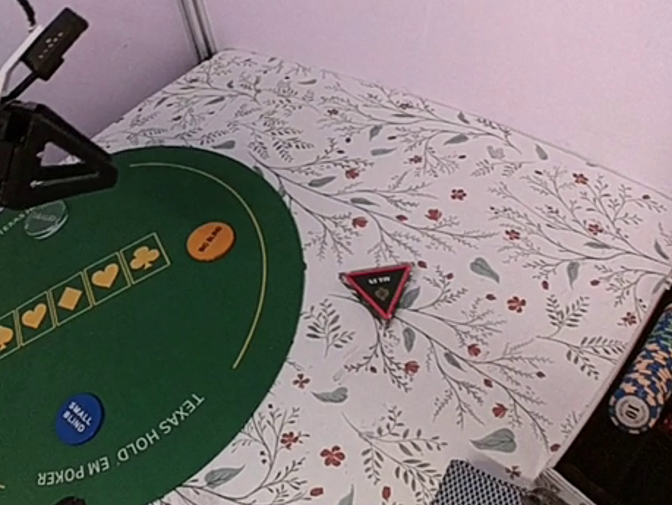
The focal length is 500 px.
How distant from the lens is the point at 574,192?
492mm

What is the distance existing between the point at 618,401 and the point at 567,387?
0.047 meters

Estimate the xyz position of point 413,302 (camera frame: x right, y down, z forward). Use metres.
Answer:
(0.067, 0.042, 0.423)

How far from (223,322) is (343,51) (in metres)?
0.424

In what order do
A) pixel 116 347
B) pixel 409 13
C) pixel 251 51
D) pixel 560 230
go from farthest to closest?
pixel 251 51, pixel 409 13, pixel 560 230, pixel 116 347

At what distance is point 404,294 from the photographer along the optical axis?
0.430m

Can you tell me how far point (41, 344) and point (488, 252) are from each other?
44.0 cm

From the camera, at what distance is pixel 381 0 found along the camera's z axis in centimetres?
55.7

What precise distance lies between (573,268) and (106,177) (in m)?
0.402

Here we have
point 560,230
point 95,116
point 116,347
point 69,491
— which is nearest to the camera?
point 69,491

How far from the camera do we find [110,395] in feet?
1.263

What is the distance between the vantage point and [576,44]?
0.444 metres

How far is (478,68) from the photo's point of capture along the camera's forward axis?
1.780 feet

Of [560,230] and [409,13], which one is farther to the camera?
[409,13]

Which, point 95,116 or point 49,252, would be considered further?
point 95,116

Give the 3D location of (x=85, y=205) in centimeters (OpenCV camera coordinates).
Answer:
(-30.5, -6.0, 55.7)

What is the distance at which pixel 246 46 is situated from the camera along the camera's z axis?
771 mm

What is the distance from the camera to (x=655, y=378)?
30.6 cm

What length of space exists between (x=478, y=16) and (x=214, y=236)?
1.220 ft

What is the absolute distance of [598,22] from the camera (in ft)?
1.351

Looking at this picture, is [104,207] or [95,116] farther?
[95,116]

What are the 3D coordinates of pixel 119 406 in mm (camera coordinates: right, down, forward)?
(-181, 129, 378)

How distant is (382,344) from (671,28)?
397 millimetres
